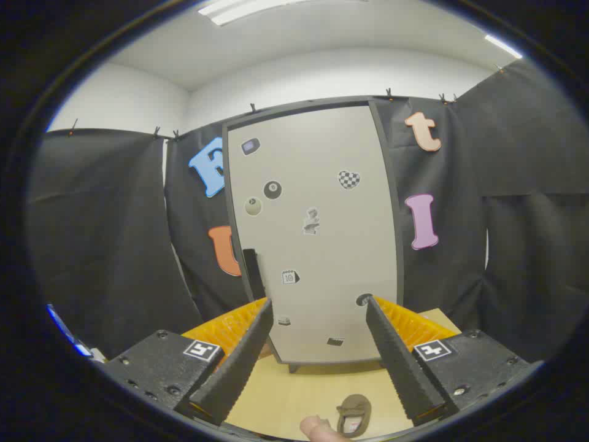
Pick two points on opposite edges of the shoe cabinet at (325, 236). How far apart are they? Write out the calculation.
Actual span: about 34.7 cm
Endpoints: (243, 248), (394, 227)
Span in pixels = sqrt((394 - 243)^2 + (248 - 227)^2) = 152 px
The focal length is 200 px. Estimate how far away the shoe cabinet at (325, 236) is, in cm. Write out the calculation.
Depth = focal length * actual span / span in pixels = 200 * 34.7 / 152 = 45.7 cm
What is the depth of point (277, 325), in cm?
48.8
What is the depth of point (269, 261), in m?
0.454
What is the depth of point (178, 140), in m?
1.010
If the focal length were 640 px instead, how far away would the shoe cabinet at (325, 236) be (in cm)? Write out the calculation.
Depth = focal length * actual span / span in pixels = 640 * 34.7 / 152 = 146.1 cm
